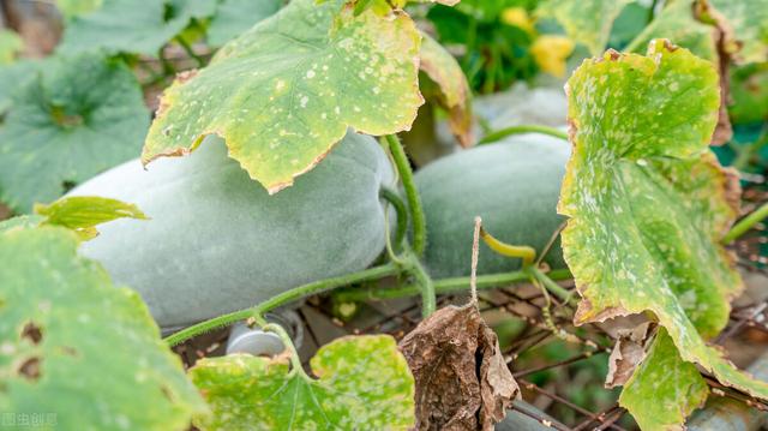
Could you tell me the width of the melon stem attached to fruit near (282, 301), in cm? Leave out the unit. 1.0
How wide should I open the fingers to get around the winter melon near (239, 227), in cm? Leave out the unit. 16.7
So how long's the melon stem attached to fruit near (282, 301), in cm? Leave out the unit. 23.3
